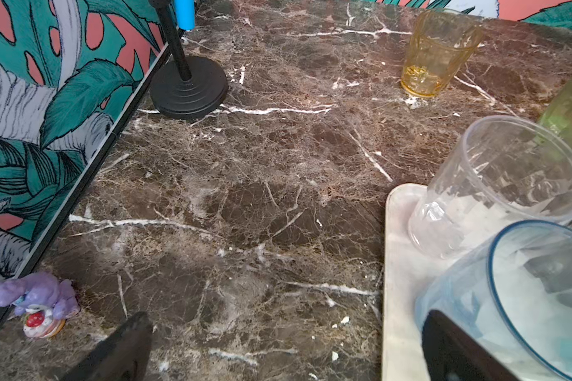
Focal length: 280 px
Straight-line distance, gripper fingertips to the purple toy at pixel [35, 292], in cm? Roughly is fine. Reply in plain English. Straight-line range from the fingertips to the purple toy at pixel [35, 292]: 26 centimetres.
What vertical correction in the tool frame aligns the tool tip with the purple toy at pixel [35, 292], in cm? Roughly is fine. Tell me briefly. It's 11 centimetres down.
